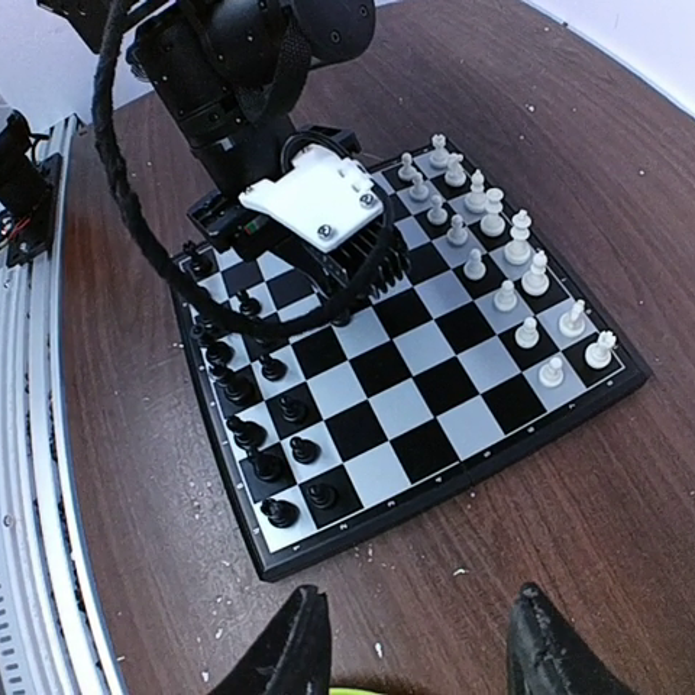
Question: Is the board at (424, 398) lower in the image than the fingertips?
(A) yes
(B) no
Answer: B

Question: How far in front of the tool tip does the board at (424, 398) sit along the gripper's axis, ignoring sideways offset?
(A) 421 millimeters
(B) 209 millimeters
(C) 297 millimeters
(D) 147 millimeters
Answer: B

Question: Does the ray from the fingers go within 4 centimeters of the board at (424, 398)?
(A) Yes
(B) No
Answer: B

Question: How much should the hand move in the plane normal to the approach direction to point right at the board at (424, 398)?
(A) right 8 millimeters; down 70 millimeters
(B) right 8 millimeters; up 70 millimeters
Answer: A

